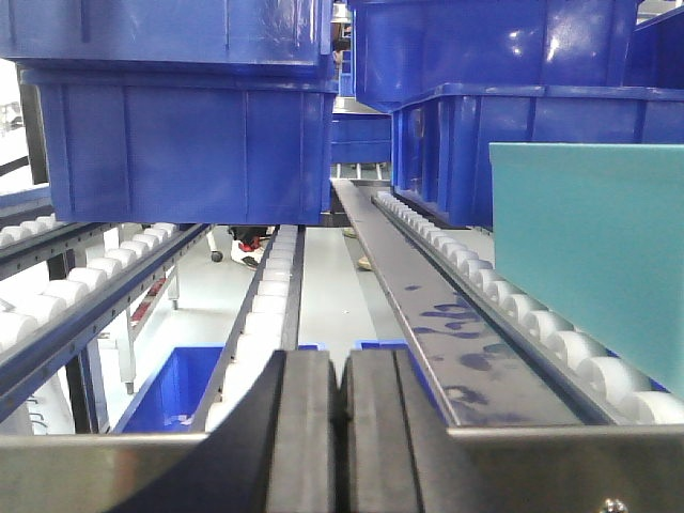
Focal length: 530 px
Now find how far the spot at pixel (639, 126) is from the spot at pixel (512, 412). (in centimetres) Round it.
Around 52 cm.
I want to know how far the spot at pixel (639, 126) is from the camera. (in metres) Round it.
Around 0.62 m.
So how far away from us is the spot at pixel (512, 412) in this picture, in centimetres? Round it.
Around 23 cm.
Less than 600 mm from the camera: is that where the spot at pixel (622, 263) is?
Yep.
